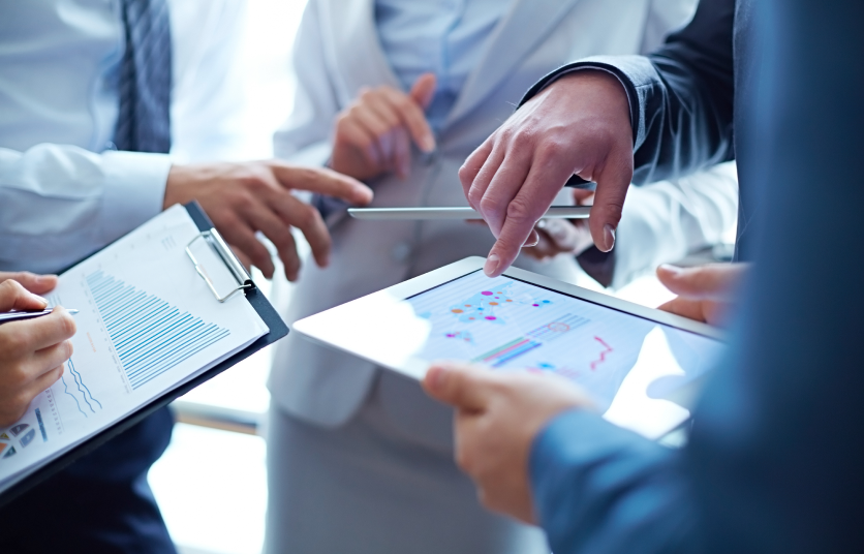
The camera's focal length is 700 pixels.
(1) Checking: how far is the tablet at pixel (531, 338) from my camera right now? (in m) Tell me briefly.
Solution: Roughly 0.384m from the viewpoint.
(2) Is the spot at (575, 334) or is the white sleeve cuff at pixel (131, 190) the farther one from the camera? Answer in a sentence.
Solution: The white sleeve cuff at pixel (131, 190) is the more distant one.
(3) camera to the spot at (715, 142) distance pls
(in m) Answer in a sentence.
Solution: The spot at (715, 142) sits about 0.514m away.
